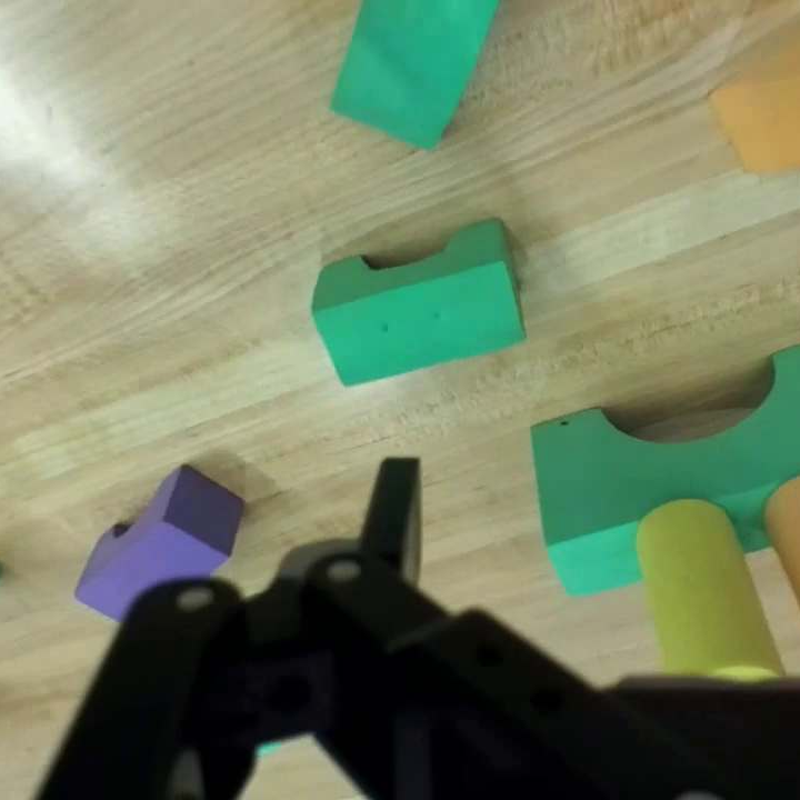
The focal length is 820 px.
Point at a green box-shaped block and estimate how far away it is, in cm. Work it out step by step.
Position in the image: (418, 37)
Endpoints: (353, 36), (469, 78)
Apparent size = √((469 − 353)² + (78 − 36)²) = 123 px
Physical size ≈ 3.6 cm
Distance = focal length × physical size ÷ apparent size = 820 × 3.6 ÷ 123 = 24.0 cm
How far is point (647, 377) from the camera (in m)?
0.37
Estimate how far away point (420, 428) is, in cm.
38.2
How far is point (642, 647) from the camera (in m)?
0.50
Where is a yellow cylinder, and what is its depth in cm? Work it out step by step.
Position in the image: (709, 618)
Endpoints: (651, 607), (752, 582)
Apparent size = √((752 − 651)² + (607 − 582)²) = 104 px
Physical size ≈ 3.6 cm
Distance = focal length × physical size ÷ apparent size = 820 × 3.6 ÷ 104 = 28.4 cm
